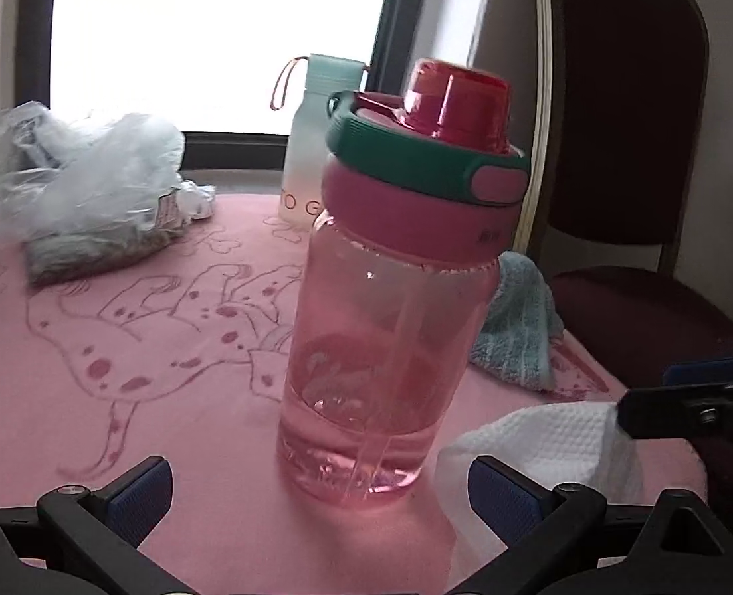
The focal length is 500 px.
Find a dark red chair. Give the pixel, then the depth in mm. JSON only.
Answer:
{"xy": [625, 109], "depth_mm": 558}

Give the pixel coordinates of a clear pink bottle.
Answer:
(372, 342)

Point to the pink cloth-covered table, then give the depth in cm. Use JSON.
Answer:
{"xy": [20, 421], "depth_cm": 20.1}

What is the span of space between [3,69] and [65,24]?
10.5cm

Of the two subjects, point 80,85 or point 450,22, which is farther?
point 450,22

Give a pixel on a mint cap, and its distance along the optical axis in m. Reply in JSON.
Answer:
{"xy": [335, 74], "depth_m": 0.414}

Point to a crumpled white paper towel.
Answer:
(539, 447)

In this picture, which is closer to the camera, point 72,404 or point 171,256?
point 72,404

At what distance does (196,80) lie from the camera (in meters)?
0.557

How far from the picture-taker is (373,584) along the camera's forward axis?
176 millimetres

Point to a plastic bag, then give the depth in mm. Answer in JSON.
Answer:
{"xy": [67, 189], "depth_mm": 296}

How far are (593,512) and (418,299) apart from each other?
0.089 meters

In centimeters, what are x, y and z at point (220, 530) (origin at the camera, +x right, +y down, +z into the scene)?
(-6.0, 9.7, 18.3)

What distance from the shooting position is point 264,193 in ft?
1.856

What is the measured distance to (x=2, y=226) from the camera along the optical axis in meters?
0.280

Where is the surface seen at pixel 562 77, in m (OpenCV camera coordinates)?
(0.229, -0.257, 0.502)

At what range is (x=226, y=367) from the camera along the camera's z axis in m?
0.272

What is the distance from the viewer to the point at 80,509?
7.6 cm

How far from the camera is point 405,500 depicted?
0.218 m

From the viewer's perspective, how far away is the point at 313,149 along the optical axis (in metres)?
0.442

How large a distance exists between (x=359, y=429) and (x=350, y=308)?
53 millimetres

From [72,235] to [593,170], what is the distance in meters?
0.568

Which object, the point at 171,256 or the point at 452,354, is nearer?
the point at 452,354
